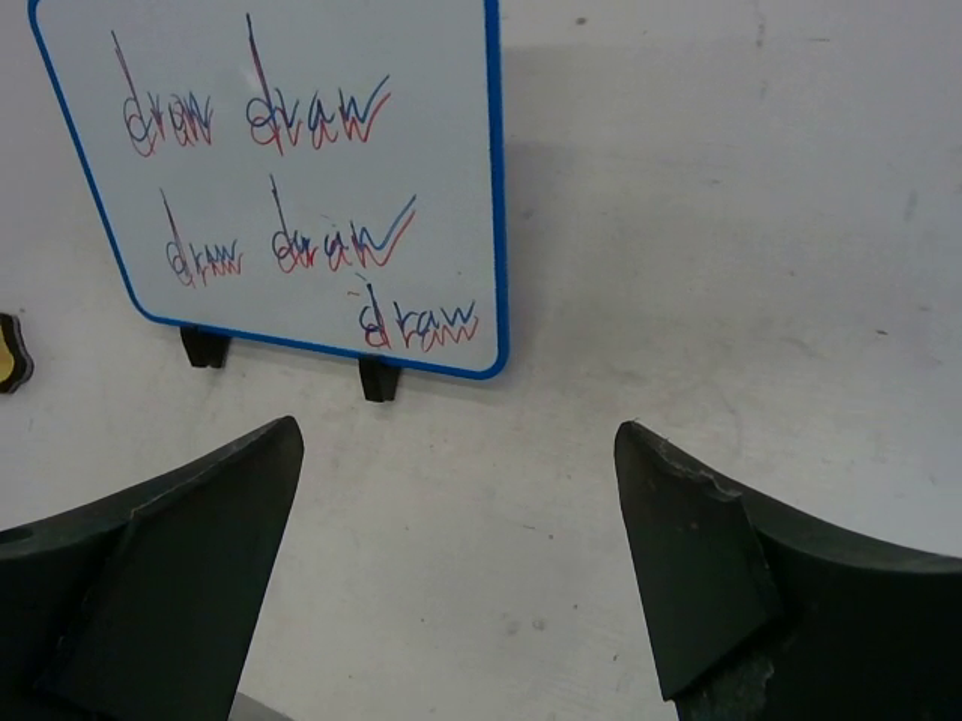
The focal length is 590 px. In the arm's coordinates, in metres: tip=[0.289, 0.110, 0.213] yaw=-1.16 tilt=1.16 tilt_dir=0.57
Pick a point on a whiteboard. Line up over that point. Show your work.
Whiteboard: pixel (292, 158)
Going straight down, the gripper lands at: (592, 479)
Error right in the picture: about -0.138 m
Error up in the picture: about 0.168 m
Picture right, in the arm's axes = (cos(yaw), sin(yaw)) = (cos(-1.16), sin(-1.16)) = (0.399, -0.917)
Picture up, in the arm's axes = (-sin(yaw), cos(yaw)) = (0.917, 0.399)
Move = error right * picture right + error up * picture up = -0.138 * (0.399, -0.917) + 0.168 * (0.917, 0.399) = (0.099, 0.194) m
New position = tip + move = (0.289, 0.110) + (0.099, 0.194) = (0.388, 0.304) m
Length of the move = sqrt(0.099^2 + 0.194^2) = 0.218 m
Lined up already (within 0.02 m)? 0.218 >= 0.02, so no
